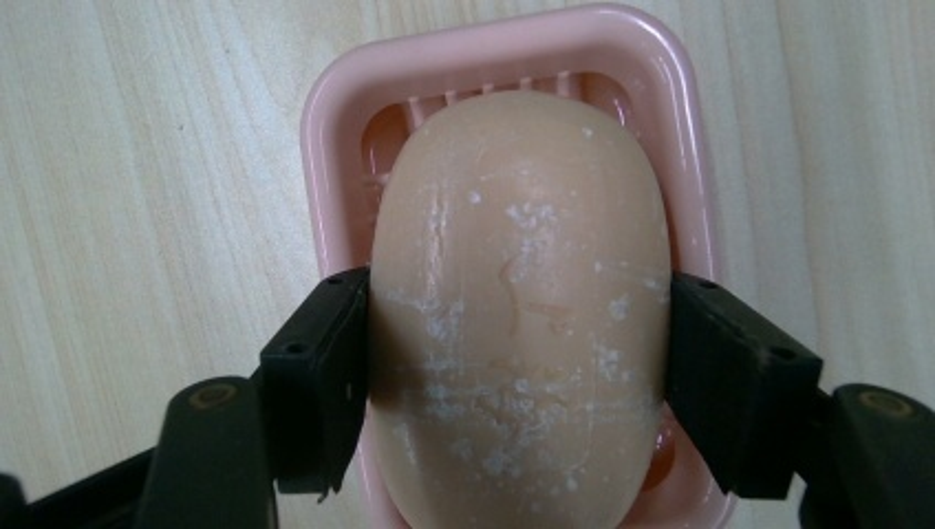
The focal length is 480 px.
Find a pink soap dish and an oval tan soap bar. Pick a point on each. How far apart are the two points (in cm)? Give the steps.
Pink soap dish: pixel (596, 54), depth ~ 10.0 cm
Oval tan soap bar: pixel (521, 272), depth ~ 7.3 cm
Difference across the image ~ 4.9 cm
Depth difference = 10.0 - 7.3 = 2.7 cm
Straight-line distance = sqrt(difference across the image**2 + depth difference**2) = sqrt(4.9**2 + 2.7**2) = 5.6 cm
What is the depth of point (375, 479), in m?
0.100
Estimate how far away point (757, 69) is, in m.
0.127
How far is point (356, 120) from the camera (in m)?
0.104
